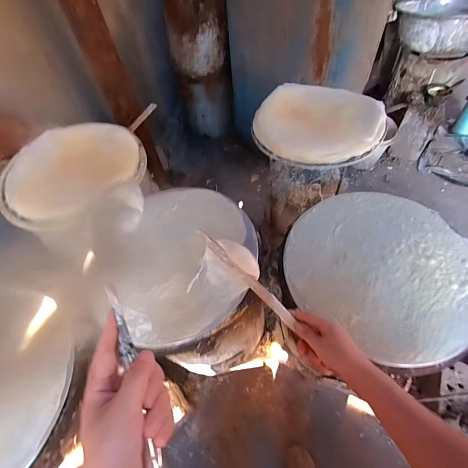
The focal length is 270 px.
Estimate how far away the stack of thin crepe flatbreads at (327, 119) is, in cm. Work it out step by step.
Edge pixels: (253, 116), (383, 135)
Actual span ≈ 37.8 cm
Span in pixels = √((383 − 253)² + (135 − 116)²) = 131 px
Depth = focal length × actual span / span in pixels = 270 × 37.8 / 131 = 77.9 cm
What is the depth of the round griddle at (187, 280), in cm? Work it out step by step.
Edge pixels: (175, 188), (175, 348)
Actual span ≈ 33.9 cm
Span in pixels = 348 − 188 = 160 px
Depth = focal length × actual span / span in pixels = 270 × 33.9 / 160 = 57.2 cm
